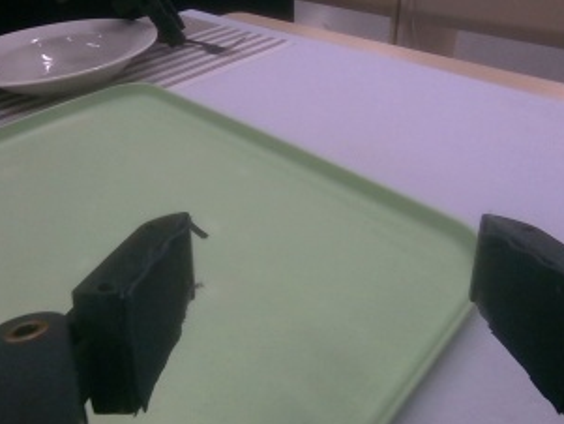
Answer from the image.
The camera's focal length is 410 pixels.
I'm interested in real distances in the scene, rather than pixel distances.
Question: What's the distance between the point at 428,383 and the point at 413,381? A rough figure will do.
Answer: Somewhere around 15mm.

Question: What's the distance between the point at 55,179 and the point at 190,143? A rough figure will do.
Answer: Somewhere around 106mm.

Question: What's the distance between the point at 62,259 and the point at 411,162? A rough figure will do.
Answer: Somewhere around 252mm.

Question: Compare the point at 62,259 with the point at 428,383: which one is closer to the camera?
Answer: The closer one is the point at 428,383.

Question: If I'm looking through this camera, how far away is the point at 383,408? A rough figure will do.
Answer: Approximately 175mm.

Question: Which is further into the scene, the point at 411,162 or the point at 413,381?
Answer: The point at 411,162 is deeper.

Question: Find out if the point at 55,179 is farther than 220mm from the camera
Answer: yes

